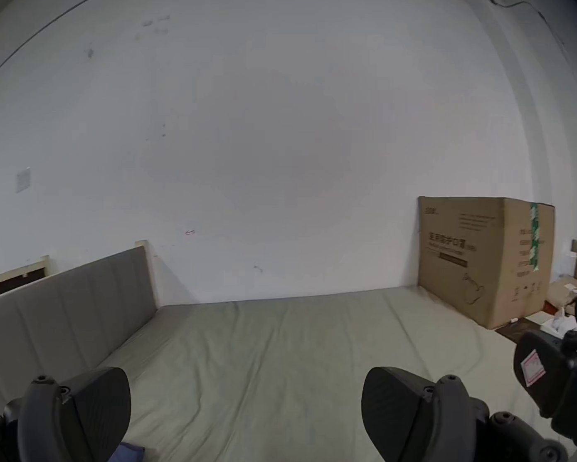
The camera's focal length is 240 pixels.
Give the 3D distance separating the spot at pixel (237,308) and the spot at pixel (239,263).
Going straight from the spot at pixel (237,308) to the spot at pixel (239,263) covers 0.231 m.
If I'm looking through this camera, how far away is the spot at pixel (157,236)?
The distance between the camera and the spot at pixel (157,236) comes out to 1.115 m.
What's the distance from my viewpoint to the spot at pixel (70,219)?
The spot at pixel (70,219) sits 1.043 m from the camera.
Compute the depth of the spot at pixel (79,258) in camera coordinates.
From where the picture was taken, the spot at pixel (79,258) is about 1.068 m away.
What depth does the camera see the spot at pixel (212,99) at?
As far as I can tell, the spot at pixel (212,99) is 1.083 m from the camera.
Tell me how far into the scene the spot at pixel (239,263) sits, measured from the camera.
The depth of the spot at pixel (239,263) is 1.165 m.
